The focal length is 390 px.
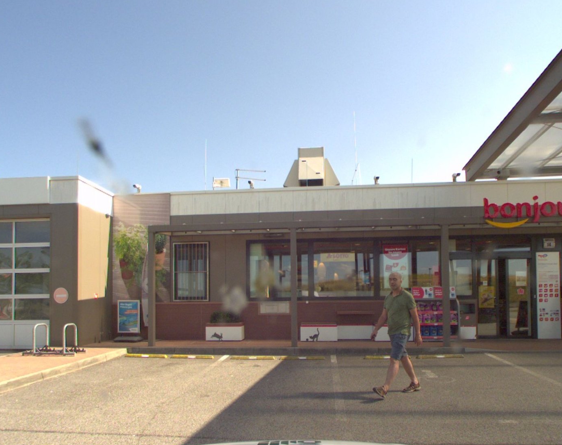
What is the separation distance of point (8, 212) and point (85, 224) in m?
1.99

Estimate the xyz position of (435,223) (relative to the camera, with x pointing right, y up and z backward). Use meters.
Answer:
(3.73, -0.06, -9.66)

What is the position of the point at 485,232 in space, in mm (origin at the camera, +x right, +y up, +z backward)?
(5704, -296, -11067)

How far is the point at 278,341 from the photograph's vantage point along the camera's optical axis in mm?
10352

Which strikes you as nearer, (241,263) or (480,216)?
(480,216)

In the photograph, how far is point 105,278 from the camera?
11412mm

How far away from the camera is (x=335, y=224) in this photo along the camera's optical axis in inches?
388

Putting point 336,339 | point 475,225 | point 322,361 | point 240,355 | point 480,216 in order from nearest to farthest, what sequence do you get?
1. point 322,361
2. point 240,355
3. point 480,216
4. point 336,339
5. point 475,225

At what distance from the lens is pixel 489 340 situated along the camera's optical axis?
10086 millimetres

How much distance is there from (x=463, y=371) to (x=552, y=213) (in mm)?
6542

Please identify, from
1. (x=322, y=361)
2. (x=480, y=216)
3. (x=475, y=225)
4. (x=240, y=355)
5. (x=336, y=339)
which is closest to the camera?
(x=322, y=361)

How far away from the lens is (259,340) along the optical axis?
34.6ft

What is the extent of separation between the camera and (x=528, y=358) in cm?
775

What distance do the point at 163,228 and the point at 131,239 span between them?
2297mm

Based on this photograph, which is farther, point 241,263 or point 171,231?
point 241,263

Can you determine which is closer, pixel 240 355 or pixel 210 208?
pixel 240 355

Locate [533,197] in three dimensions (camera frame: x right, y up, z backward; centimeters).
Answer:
(701, 65, -1117)

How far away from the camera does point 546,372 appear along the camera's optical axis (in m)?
6.53

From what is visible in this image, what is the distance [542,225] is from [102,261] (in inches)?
486

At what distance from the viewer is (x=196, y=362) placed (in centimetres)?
844

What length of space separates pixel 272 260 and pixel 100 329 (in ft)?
21.1

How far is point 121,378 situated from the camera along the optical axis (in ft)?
22.2

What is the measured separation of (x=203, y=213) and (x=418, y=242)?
7096 mm
